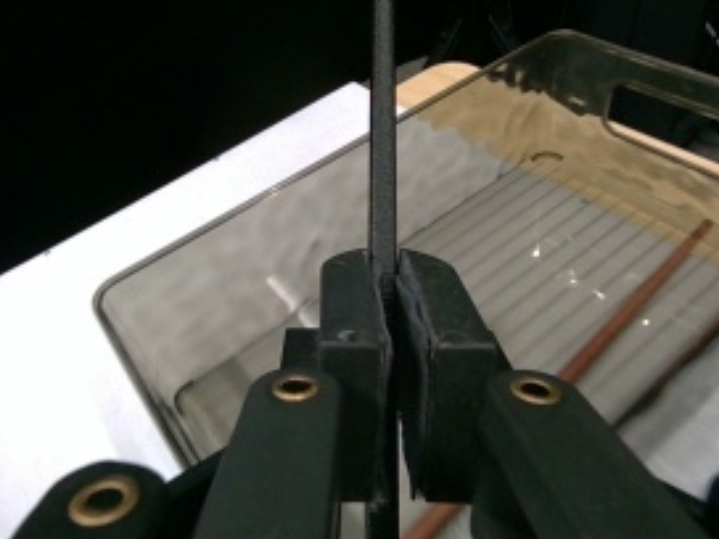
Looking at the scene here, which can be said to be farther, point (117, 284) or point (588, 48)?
point (588, 48)

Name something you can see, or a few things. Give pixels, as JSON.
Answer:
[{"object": "black chopstick", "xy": [379, 96]}]

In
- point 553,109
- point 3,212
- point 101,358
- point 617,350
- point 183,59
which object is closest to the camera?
point 617,350

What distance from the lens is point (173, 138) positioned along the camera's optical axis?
60.1cm

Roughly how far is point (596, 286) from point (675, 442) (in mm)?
78

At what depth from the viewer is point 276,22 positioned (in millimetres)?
641

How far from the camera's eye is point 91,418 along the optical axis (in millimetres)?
262

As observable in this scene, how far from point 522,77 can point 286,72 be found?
0.438 m

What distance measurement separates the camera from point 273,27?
2.109 feet

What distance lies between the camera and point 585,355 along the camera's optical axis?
0.251 metres

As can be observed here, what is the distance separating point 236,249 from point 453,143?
127 mm

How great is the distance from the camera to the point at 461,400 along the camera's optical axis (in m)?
0.074

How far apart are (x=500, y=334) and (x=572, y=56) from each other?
15.1 cm

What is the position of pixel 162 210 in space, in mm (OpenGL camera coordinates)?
(-126, 38, -359)

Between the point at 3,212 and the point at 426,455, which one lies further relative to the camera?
the point at 3,212

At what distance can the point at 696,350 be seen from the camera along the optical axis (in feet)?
0.811

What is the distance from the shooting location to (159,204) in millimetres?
364

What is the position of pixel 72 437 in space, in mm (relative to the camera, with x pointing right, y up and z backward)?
(-131, -77, -257)
